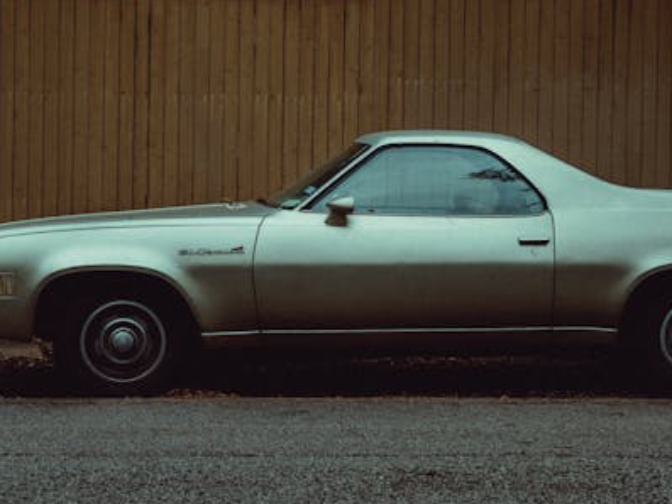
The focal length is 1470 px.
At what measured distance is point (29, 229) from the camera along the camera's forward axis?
8438 millimetres

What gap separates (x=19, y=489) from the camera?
19.4ft

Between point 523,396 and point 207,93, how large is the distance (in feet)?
12.7

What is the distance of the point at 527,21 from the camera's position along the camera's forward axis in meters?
11.1

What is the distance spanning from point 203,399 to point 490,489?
111 inches

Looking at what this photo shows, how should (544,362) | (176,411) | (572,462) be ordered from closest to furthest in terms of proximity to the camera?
(572,462) < (176,411) < (544,362)

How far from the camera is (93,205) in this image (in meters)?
11.2

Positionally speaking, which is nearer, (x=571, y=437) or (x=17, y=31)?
(x=571, y=437)

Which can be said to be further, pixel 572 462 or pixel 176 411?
pixel 176 411

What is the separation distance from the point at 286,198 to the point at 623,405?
2.30 meters

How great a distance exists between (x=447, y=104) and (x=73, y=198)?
291 centimetres

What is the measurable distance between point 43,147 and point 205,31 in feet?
4.93

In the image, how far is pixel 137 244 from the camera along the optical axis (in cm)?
824

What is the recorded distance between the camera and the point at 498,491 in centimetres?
580

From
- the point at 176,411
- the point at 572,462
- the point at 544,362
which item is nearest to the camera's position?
the point at 572,462

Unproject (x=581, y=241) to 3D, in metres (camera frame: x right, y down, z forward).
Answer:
(1.39, -0.06, 8.22)

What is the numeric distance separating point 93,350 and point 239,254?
974 mm

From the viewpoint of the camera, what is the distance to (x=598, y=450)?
6.59 metres

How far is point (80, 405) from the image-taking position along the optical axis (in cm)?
806

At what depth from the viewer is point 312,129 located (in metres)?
11.1

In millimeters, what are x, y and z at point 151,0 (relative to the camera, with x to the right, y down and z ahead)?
(-1388, -1898, 11182)

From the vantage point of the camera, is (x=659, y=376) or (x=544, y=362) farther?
(x=544, y=362)

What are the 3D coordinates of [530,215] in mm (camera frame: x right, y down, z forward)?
(1110, -208, 8315)
